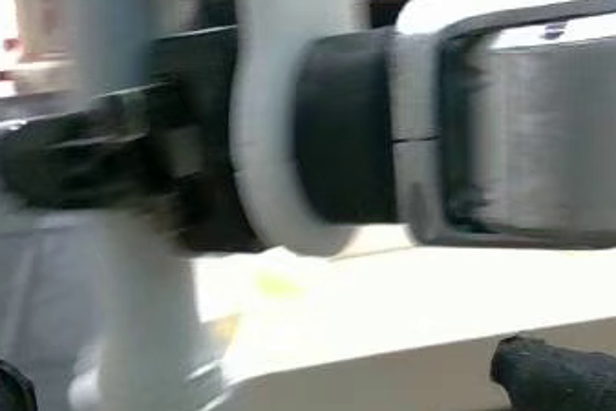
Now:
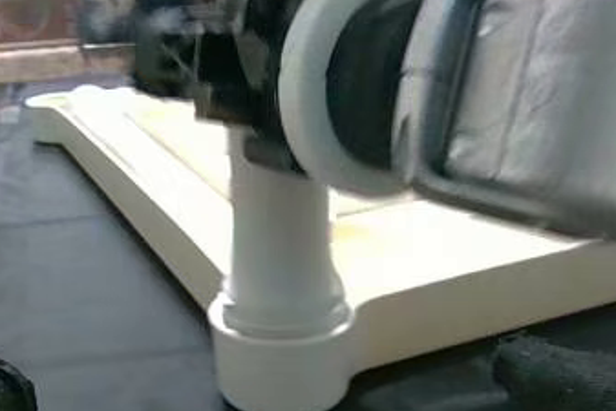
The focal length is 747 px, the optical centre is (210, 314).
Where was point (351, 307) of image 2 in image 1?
moved
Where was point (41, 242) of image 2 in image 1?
hidden
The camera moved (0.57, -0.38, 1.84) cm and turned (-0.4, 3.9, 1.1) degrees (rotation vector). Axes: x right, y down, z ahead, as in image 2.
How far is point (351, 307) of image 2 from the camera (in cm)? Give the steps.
In image 1: it moved, so can't triangulate
Depth by eye: about 28.2 cm
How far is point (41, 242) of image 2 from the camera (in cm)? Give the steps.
In image 1: hidden, so can't triangulate
Depth by eye: about 48.2 cm
